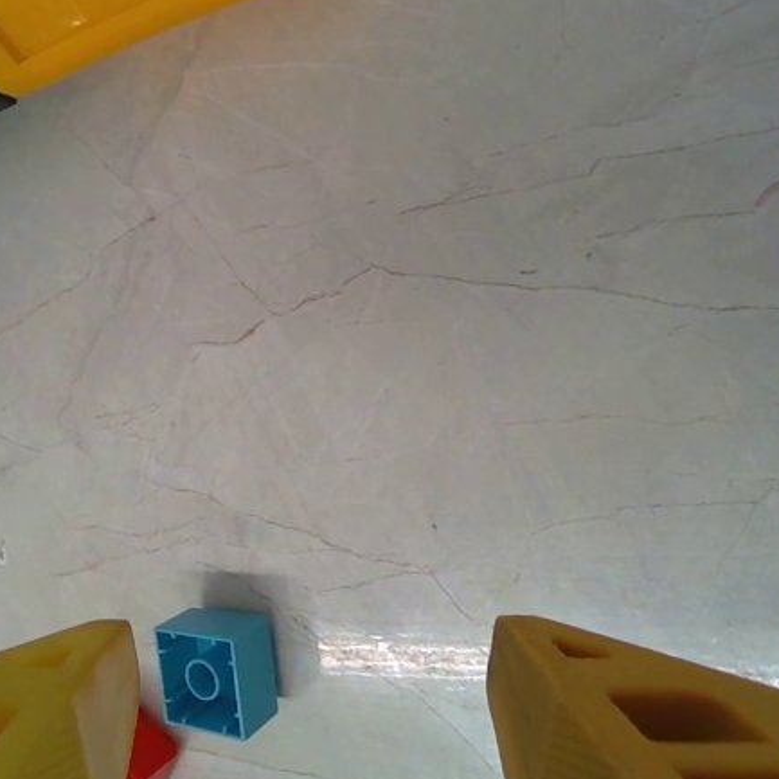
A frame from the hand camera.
Say the red brick at pixel [148, 758] is blown leftward. Does it drift toward the middle or the edge of the image?
[1] the middle [2] the edge
2
Would turning the camera left swing it away from or toward the square blue brick at pixel [214, 671]?
[1] away from [2] toward
2
